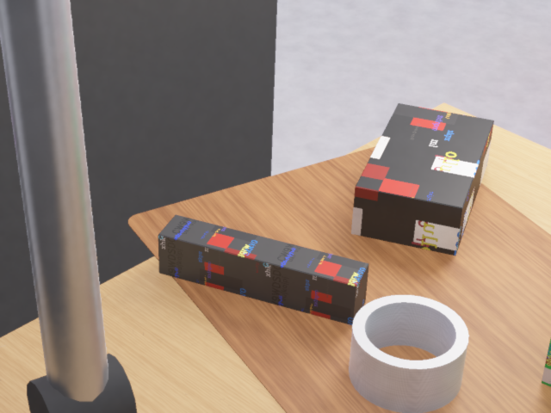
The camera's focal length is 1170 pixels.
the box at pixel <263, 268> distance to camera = 105.2cm.
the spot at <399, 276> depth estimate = 111.1cm.
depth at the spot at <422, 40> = 350.7cm.
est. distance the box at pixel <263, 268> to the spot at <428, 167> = 22.4cm.
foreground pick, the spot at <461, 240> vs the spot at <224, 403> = The spot at <224, 403>.
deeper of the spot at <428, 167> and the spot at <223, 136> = The spot at <223, 136>.
